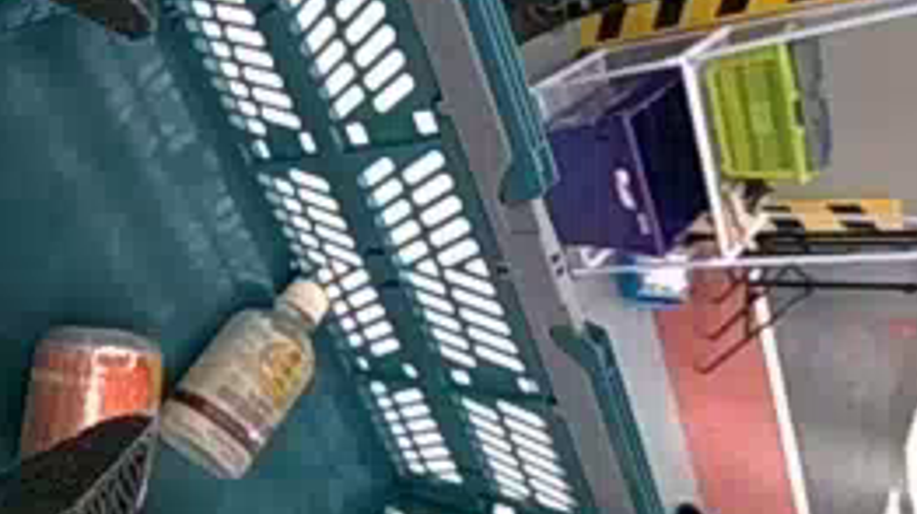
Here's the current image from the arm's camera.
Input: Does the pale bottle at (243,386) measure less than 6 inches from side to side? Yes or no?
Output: Yes
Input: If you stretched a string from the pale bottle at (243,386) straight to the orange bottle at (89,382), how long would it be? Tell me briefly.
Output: I'd say 3.6 inches.
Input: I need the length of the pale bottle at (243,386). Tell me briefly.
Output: close to 5.4 inches
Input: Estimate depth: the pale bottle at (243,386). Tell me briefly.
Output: The pale bottle at (243,386) sits about 18.0 inches away.
